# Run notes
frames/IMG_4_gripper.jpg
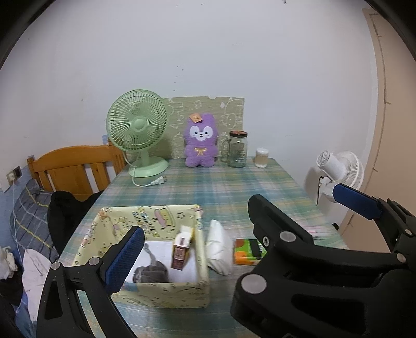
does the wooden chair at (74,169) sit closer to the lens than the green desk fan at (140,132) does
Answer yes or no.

No

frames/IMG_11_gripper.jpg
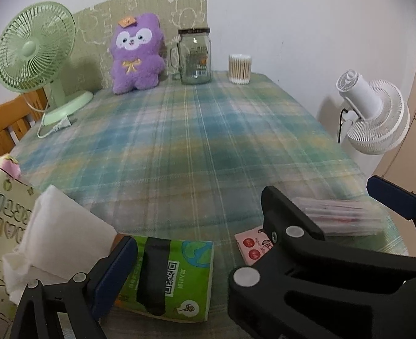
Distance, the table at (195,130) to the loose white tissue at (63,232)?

About 0.205 m

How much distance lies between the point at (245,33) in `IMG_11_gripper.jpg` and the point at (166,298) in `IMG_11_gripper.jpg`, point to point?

About 0.593 m

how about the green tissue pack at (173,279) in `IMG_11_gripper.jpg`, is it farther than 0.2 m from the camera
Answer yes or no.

No

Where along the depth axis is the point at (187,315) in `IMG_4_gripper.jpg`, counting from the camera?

About 0.182 m

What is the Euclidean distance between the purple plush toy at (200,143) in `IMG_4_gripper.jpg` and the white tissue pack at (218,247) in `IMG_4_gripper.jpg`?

About 0.455 m

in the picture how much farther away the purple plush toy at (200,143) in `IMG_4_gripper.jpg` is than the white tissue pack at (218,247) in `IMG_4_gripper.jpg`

About 0.377 m

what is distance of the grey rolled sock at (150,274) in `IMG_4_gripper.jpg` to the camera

About 0.204 m

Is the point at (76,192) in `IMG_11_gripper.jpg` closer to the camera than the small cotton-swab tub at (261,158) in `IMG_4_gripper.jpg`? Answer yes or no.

Yes

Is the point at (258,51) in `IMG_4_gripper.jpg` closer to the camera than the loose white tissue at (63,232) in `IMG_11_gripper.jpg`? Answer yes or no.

No

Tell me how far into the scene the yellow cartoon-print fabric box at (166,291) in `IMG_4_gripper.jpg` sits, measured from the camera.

About 0.144 m

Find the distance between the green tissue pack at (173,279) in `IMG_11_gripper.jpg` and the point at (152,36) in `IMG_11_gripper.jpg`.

About 0.482 m

